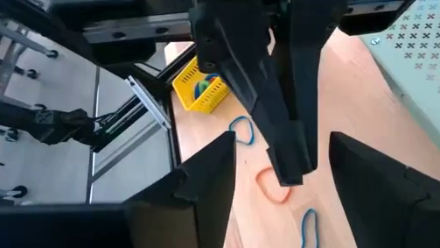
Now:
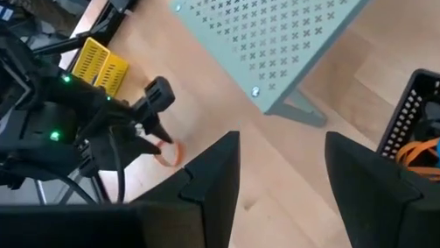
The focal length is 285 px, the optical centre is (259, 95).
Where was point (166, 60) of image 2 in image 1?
hidden
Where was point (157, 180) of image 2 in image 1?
[253, 210]
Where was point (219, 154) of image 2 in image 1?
on the gripper
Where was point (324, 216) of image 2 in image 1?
out of view
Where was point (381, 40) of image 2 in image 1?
out of view
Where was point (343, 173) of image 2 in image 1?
on the gripper
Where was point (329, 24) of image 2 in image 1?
out of view
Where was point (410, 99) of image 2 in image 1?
out of view
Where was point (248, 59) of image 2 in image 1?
out of view
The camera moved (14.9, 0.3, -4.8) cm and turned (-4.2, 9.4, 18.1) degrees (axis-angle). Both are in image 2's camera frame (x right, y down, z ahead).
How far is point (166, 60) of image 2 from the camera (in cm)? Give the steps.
Same point in image 1: hidden, so can't triangulate
Depth by eye ≈ 56.2 cm
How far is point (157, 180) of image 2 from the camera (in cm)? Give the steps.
Same point in image 1: (253, 210)
Lens distortion: small
With the camera's turn undone = (253, 210) rotated by (4.2, -9.4, -18.1) degrees = (240, 191)
Shift in x = 240 - 157 = 83 px
Pixels from centre = 240 - 259 = -19 px
Depth = (focal length · move right - pixels from centre · move ahead) / shift = (285 · 14.9 - (-19) · (-4.8)) / 83 = (4246.5 - 91.2) / 83 = 4155.3 / 83 = 50.1 cm
